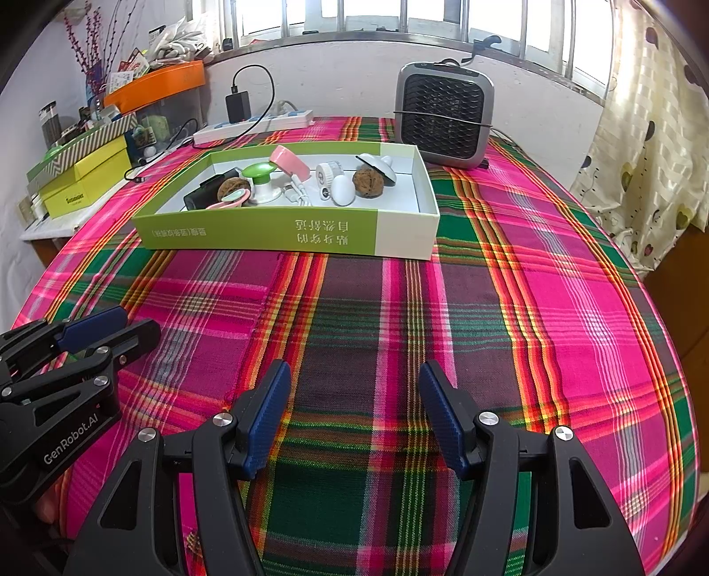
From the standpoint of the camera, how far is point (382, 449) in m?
0.100

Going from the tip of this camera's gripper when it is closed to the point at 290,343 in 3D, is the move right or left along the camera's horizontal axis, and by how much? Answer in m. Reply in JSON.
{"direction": "left", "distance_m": 0.033}

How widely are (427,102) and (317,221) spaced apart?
22.4 cm

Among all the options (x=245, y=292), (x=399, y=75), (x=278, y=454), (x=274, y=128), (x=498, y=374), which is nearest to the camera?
(x=278, y=454)

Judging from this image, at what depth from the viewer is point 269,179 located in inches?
8.85

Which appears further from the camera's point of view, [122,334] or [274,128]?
[274,128]

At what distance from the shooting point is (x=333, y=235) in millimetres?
166

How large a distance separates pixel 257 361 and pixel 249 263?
77 millimetres

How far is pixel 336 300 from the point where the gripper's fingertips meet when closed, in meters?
0.045

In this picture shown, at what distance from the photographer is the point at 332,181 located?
20.8cm

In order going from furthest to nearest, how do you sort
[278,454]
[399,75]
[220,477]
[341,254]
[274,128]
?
[274,128] > [399,75] > [341,254] > [278,454] > [220,477]

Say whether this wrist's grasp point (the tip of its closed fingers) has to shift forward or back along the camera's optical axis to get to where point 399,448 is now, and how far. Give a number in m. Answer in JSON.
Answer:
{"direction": "back", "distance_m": 0.029}

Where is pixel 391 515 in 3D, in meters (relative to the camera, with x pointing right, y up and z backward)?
(0.015, -0.085, -0.081)

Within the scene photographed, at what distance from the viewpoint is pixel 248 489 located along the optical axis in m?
0.086

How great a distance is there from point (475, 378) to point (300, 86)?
68.7cm

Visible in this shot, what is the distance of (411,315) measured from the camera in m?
0.148

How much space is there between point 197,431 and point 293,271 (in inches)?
4.76

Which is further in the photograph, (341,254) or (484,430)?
(341,254)

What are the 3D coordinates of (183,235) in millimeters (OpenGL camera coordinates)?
(-130, 47, -178)

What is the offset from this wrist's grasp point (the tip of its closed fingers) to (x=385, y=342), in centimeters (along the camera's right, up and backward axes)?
(1.6, 1.4, -0.7)

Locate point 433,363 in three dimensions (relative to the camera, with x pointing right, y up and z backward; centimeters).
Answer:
(3.3, -2.7, -10.5)

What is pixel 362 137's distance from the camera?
1.249ft

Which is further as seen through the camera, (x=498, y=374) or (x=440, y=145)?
(x=440, y=145)

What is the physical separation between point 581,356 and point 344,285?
159 mm

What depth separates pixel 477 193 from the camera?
25.1cm

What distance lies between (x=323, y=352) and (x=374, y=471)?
6.3 cm

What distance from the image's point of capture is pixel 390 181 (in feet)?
0.783
